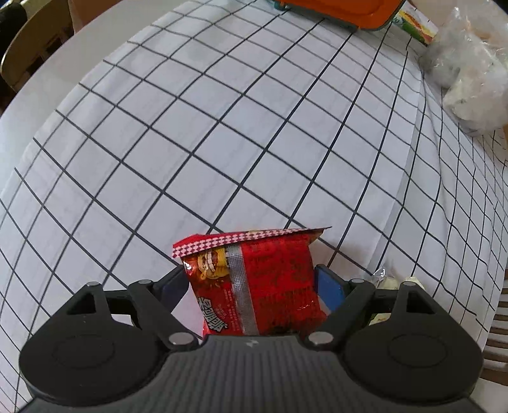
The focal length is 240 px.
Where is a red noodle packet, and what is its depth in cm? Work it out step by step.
Pixel: (260, 285)
Endpoints: (191, 286), (314, 279)
Span in the image = √((314 - 191)² + (286 - 279)²) = 123 px
Physical span ≈ 6.9 cm
Depth = focal length × physical span / span in the image = 240 × 6.9 / 123 = 13.5 cm
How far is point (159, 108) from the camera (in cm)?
18.0
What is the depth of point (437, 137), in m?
0.236
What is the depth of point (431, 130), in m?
0.235
